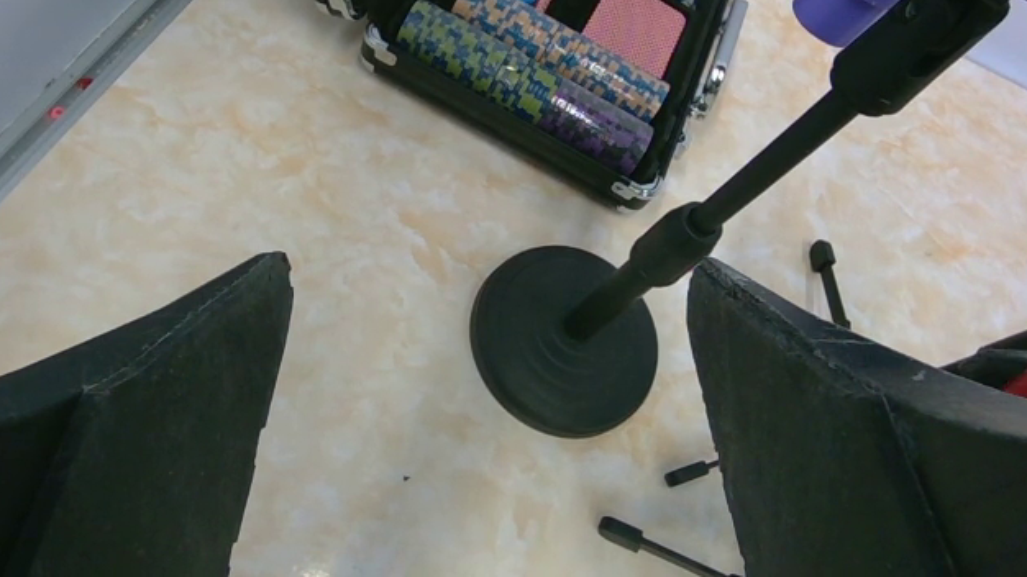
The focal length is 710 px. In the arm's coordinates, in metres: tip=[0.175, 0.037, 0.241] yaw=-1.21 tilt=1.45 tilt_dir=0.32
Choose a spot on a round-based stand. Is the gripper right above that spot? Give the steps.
Round-based stand: pixel (570, 384)
Spot straight below the gripper: (343, 479)
Error right in the image ~ 0.113 m
Error up in the image ~ 0.051 m
Image right, in the arm's axes = (cos(yaw), sin(yaw)) = (cos(-1.21), sin(-1.21)) = (0.353, -0.936)
Image up, in the arm's axes = (-sin(yaw), cos(yaw)) = (0.936, 0.353)
Move = error right * image right + error up * image up = 0.113 * (0.353, -0.936) + 0.051 * (0.936, 0.353) = (0.088, -0.088) m
Goal = tip + move = (0.175, 0.037) + (0.088, -0.088) = (0.263, -0.051) m
Length of the move = sqrt(0.088**2 + (-0.088)**2) = 0.124 m
Lined up (within 0.02 m)? 0.124 >= 0.02, so no
